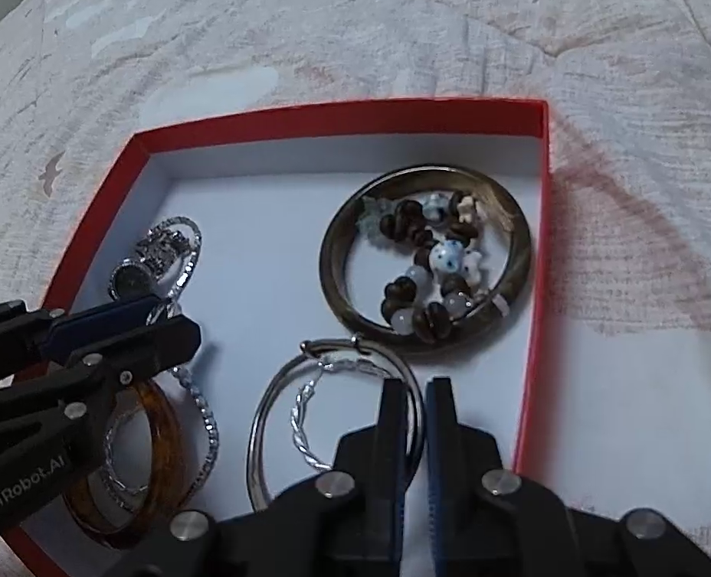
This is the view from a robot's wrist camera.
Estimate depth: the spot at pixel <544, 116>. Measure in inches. 5.4 inches
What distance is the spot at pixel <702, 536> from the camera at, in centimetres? 8.6 centimetres
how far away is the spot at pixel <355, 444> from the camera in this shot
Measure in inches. 3.8 inches
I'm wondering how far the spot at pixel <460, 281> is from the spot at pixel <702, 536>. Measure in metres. 0.107 metres
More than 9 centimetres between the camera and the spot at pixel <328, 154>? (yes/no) yes
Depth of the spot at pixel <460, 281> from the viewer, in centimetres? 14.5 centimetres
